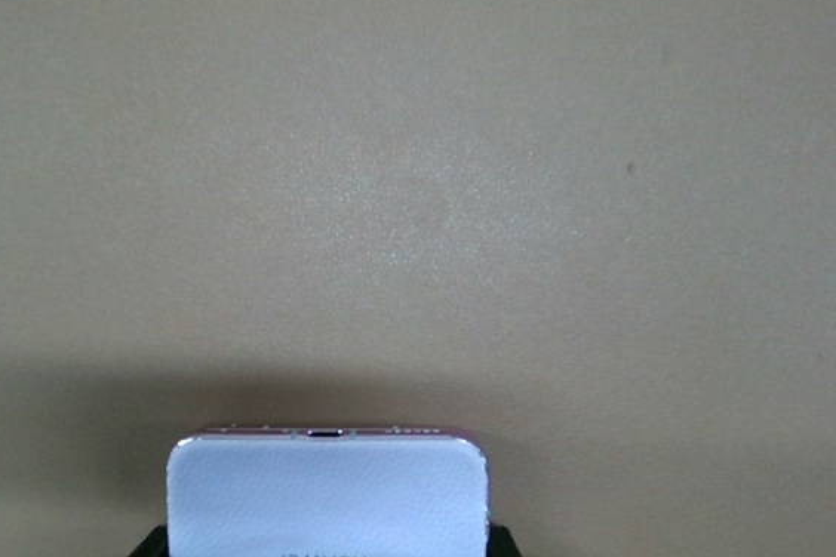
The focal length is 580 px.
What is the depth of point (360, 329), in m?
0.145
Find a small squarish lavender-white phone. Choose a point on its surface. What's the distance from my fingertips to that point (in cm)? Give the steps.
Where the fingertips would meet: at (330, 545), depth ~ 16.4 cm
Small squarish lavender-white phone: at (326, 550), depth ~ 12.7 cm
Ahead = object depth - fingertip depth = 12.7 - 16.4 = -3.7 cm
Right of the fingertips ~ 0.2 cm
Down from the fingertips ~ -1.3 cm
Straight-line distance = sqrt(ahead**2 + right**2 + down**2) = sqrt((-3.7)**2 + 0.2**2 + (-1.3)**2) = 3.9 cm
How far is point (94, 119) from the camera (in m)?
0.139
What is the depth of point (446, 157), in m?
0.145
